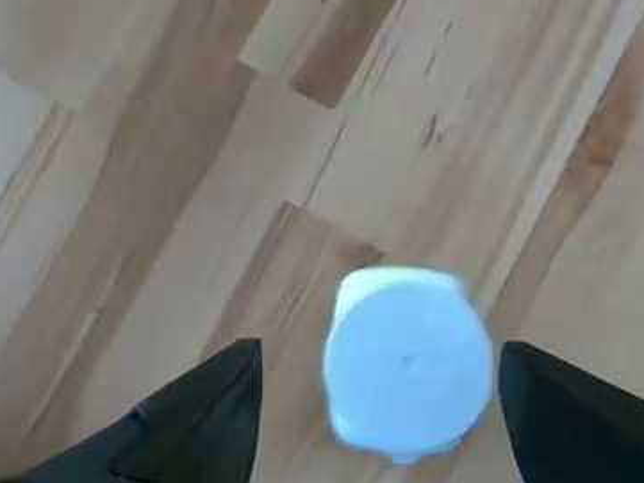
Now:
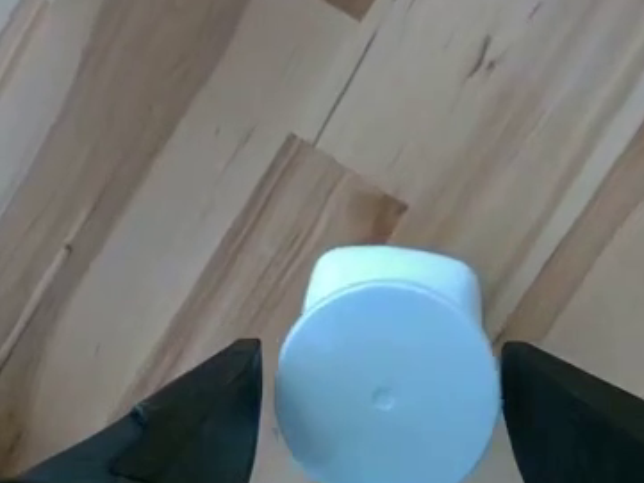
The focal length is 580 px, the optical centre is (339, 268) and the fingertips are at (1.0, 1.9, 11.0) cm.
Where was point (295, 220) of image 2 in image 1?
[294, 271]
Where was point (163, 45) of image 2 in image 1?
[174, 138]
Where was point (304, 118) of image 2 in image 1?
[294, 187]
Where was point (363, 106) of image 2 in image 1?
[341, 174]
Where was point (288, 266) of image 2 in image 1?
[290, 309]
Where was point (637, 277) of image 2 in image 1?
[574, 295]
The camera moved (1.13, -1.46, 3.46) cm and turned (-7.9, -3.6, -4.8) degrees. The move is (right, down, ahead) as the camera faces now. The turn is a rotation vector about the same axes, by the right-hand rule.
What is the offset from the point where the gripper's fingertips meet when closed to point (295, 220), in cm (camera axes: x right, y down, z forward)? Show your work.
In image 1: (294, 271)
Lens distortion: small
Corrected for the turn = (294, 271) rotated by (7.9, 3.6, 4.8) degrees = (334, 188)
Shift in x = 334 - 295 = 39 px
Pixels from centre = 334 - 339 = -5 px
Depth = (focal length × move right - pixels from centre × move ahead) / shift = (580 × 1.13 - (-5) × 3.46) / 39 = (655.4 - (-17.3)) / 39 = 672.7 / 39 = 17.2 cm
Right of the camera = (x - centre x) × depth / focal length = (295 - 339) × 17.2 / 580 = -1.3 cm
Down from the camera = (y - centre y) × depth / focal length = (220 - 268) × 17.2 / 580 = -1.4 cm
Offset = (right, down, depth) - fingertips = (-1.3, -1.4, 17.2) - (1.0, 1.9, 11.0) = (-2.3, -3.3, 6.2) cm
Between the fingers? no
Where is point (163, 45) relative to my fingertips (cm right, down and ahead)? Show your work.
In image 1: (174, 138)
Lens distortion: small
Corrected for the turn = (174, 138) rotated by (7.9, 3.6, 4.8) degrees = (222, 41)
Shift in x = 222 - 163 = 59 px
Pixels from centre = 222 - 339 = -117 px
Depth = (focal length × move right - pixels from centre × move ahead) / shift = (580 × 1.13 - (-117) × 3.46) / 59 = (655.4 - (-404.82)) / 59 = 1060.22 / 59 = 18.0 cm
Right of the camera = (x - centre x) × depth / focal length = (163 - 339) × 18.0 / 580 = -5.5 cm
Down from the camera = (y - centre y) × depth / focal length = (45 - 268) × 18.0 / 580 = -6.9 cm
Offset = (right, down, depth) - fingertips = (-5.5, -6.9, 18.0) - (1.0, 1.9, 11.0) = (-6.5, -8.8, 7.0) cm
Between the fingers? no
